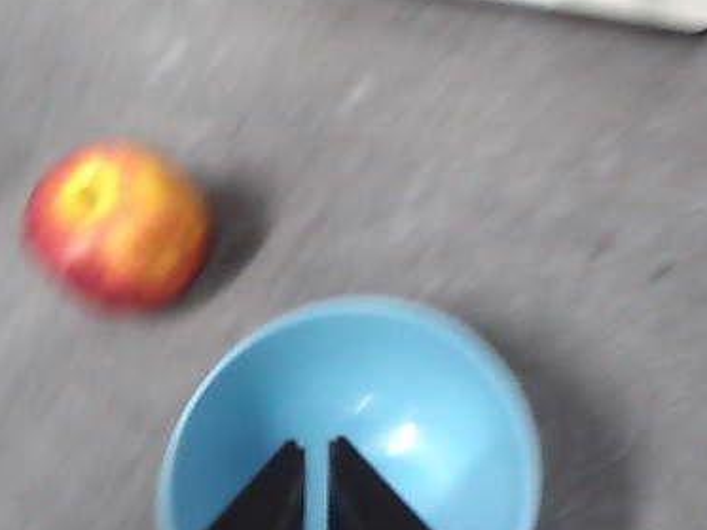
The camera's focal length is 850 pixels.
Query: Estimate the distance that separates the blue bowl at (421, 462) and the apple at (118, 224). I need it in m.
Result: 0.153
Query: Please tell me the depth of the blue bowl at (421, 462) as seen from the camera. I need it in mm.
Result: 311
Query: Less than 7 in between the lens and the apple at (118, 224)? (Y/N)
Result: N
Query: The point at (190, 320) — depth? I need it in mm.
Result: 380
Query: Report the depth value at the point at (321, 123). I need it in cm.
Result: 42.0
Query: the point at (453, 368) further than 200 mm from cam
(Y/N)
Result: Y
